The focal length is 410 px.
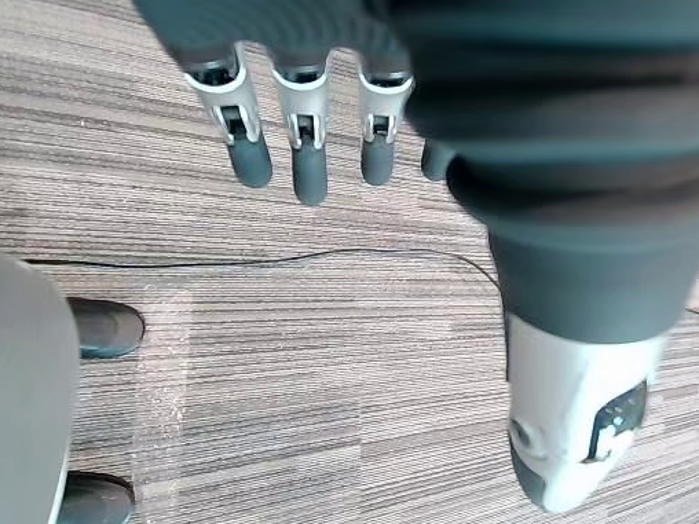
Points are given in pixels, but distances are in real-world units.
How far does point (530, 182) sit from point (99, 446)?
611 millimetres

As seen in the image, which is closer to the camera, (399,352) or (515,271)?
(515,271)

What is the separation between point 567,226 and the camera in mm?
53

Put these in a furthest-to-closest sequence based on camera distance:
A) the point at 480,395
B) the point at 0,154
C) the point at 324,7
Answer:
the point at 480,395
the point at 0,154
the point at 324,7

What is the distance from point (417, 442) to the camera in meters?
0.69

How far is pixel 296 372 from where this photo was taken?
2.044 ft

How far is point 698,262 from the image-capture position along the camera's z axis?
0.06 metres

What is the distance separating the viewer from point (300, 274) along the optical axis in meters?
0.64

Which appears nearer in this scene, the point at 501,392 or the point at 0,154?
the point at 0,154

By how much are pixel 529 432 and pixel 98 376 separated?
56.9 centimetres

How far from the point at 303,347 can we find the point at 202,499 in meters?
0.23

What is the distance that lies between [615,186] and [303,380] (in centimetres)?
61.4

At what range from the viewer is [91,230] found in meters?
0.54

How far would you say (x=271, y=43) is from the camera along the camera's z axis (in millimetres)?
75

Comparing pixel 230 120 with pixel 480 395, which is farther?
pixel 480 395

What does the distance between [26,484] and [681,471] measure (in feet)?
4.28

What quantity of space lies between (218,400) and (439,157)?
0.53 metres

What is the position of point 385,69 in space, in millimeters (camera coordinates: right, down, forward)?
(9, -49, 107)

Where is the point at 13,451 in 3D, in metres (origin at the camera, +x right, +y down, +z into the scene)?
(-0.118, 0.067, 0.155)

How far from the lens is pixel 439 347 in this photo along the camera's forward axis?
2.385 feet

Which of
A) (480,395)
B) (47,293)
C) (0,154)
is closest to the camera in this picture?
(47,293)

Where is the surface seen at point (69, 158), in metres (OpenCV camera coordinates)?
(-0.338, -0.125, 0.539)

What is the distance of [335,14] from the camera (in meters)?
0.06
